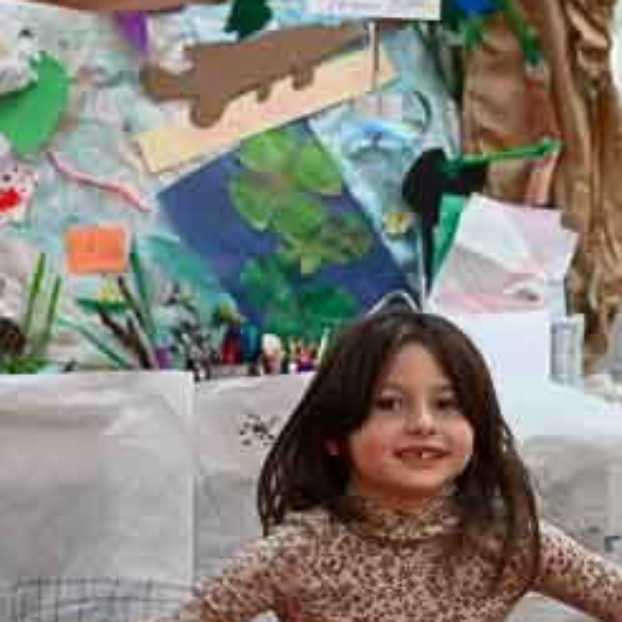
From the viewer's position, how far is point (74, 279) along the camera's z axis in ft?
9.99

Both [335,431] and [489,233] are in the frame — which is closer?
[335,431]

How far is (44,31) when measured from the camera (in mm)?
3010

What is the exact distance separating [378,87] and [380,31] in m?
0.09

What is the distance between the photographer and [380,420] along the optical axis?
5.72 ft

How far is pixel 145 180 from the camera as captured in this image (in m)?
3.04

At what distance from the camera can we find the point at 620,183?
10.3 ft

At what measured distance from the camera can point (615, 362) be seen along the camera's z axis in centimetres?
341

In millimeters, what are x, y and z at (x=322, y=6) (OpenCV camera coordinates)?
(19, -504, 3034)

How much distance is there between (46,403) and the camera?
2856 millimetres

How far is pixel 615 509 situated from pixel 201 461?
2.21 ft

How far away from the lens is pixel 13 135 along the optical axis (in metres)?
3.01

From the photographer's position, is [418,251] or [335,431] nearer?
[335,431]

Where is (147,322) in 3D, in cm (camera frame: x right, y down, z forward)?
(-27, 2, 303)

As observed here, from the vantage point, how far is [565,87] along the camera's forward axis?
10.1 feet

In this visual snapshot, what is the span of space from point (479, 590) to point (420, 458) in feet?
0.46

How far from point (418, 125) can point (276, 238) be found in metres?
0.31

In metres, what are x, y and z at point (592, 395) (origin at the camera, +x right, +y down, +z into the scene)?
(0.48, 0.14, 3.12)

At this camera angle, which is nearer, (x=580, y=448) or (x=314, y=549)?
(x=314, y=549)

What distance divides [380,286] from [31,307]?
1.88ft

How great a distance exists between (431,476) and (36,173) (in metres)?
1.46
